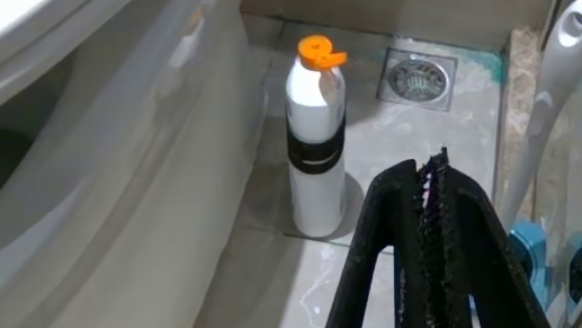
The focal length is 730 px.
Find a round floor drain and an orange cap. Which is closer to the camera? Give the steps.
Round floor drain: pixel (415, 78), depth: about 94.2 cm
Orange cap: pixel (320, 59), depth: about 60.3 cm
Comparison: 60.3 < 94.2
Closer: orange cap
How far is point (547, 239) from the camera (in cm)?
60.9
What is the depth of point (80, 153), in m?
0.392
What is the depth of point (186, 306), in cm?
76.8
